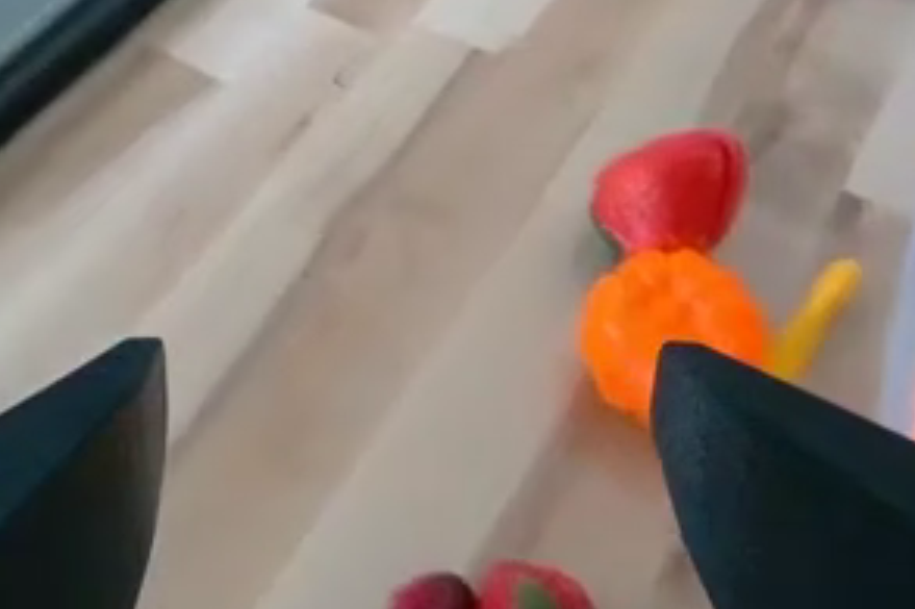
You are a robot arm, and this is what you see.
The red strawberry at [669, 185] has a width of 0.044 m.
